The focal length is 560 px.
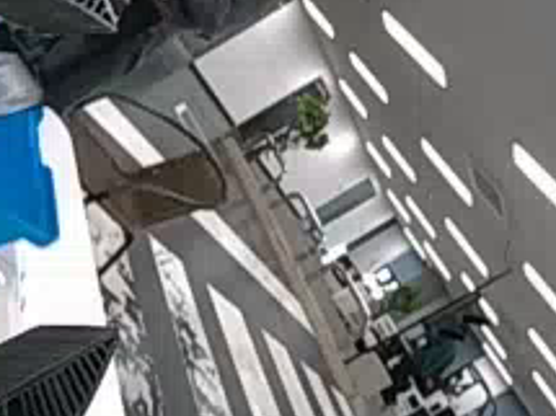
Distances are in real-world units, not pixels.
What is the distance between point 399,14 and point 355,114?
94.67 inches

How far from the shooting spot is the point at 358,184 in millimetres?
8316

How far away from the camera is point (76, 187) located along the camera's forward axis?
820 millimetres

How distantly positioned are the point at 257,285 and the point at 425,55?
2.855 meters

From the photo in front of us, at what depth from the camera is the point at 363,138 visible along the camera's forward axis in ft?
26.523

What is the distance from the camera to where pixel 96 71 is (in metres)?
1.519

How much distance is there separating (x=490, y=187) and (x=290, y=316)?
266.6 centimetres

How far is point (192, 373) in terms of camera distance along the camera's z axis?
289.9 centimetres

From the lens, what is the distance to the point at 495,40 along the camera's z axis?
395.9 centimetres

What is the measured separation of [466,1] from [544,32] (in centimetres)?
93.2

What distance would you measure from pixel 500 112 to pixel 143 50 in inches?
152.88

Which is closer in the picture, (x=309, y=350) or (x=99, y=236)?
(x=99, y=236)

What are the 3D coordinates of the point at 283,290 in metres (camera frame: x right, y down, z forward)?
(0.074, 0.975, 6.749)

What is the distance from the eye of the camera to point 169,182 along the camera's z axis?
2.147 meters

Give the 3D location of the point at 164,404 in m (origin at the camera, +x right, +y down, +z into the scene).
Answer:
(-0.474, 0.826, 2.450)

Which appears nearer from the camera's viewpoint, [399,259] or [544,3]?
[544,3]

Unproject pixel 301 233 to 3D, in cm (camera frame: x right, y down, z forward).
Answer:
(33.1, 34.6, 773.2)

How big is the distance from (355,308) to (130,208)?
647.5 centimetres

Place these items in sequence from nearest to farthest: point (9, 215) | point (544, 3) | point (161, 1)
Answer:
1. point (9, 215)
2. point (161, 1)
3. point (544, 3)

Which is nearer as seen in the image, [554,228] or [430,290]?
[554,228]

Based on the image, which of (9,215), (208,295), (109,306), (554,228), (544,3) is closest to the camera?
(9,215)

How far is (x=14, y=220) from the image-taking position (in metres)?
0.469

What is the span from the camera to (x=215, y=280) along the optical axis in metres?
4.263
